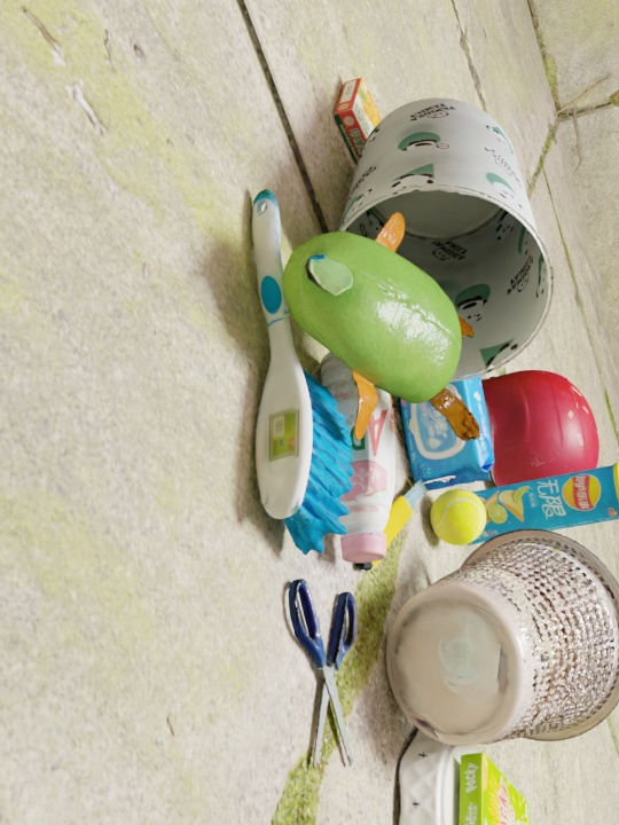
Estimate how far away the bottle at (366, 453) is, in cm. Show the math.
Edge pixels: (337, 358), (365, 567)
Actual span ≈ 19.5 cm
Span in the image = √((365 - 337)² + (567 - 358)²) = 211 px
Focal length ≈ 1050 px
Depth = focal length × actual span / span in the image = 1050 × 19.5 / 211 = 97.0 cm
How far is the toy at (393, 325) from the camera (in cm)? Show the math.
Edge pixels: (355, 234), (460, 437)
Actual span ≈ 20.1 cm
Span in the image = √((460 - 355)² + (437 - 234)²) = 229 px
Depth = focal length × actual span / span in the image = 1050 × 20.1 / 229 = 92.2 cm
